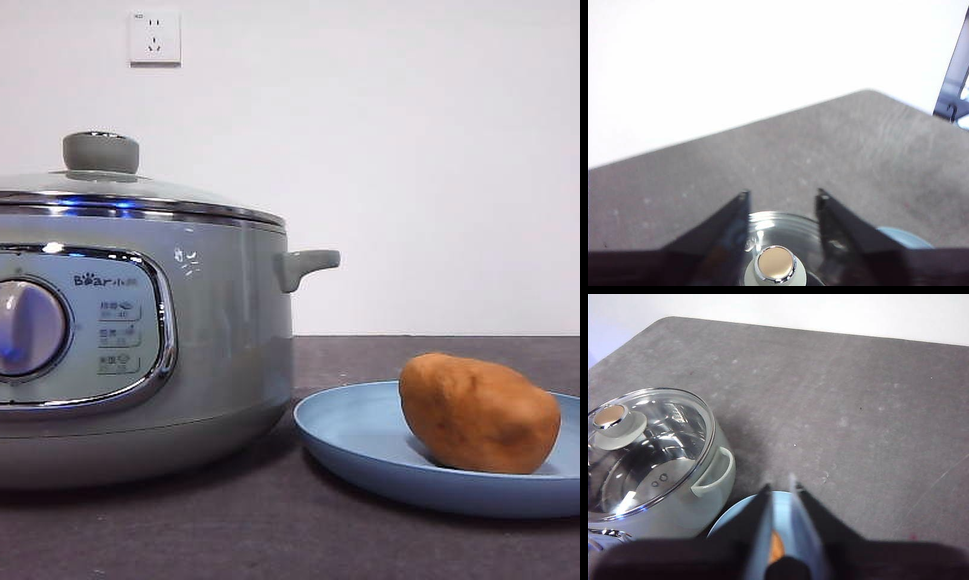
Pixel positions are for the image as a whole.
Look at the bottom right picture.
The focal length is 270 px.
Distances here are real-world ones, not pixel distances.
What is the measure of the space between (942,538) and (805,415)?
32.3cm

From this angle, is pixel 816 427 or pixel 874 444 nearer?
pixel 874 444

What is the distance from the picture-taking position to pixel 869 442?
1.652 feet

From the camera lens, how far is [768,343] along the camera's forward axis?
77.9cm

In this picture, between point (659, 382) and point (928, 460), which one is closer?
point (928, 460)

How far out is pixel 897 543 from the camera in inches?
2.31

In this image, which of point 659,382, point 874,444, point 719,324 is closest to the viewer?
point 874,444

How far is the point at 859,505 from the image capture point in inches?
16.76

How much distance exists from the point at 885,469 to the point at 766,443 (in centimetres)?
22.3

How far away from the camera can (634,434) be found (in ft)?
1.138

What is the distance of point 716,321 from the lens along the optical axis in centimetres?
91.6

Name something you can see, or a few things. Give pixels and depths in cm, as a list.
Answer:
- potato (776, 547): 34.3 cm
- plate (784, 508): 42.9 cm
- lid (654, 443): 49.7 cm

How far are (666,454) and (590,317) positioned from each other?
1062mm

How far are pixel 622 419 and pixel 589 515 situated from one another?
0.396ft

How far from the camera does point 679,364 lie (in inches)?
29.96

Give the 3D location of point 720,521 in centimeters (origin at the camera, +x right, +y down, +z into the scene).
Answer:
(-9.5, 13.0, 41.0)

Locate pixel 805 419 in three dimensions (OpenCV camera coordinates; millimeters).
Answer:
(47, -35, 564)

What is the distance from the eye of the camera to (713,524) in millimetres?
423
